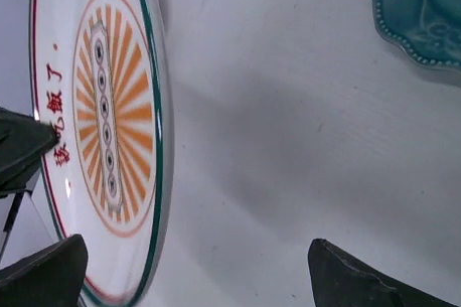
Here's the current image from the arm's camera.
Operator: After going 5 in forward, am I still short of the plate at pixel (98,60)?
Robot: No.
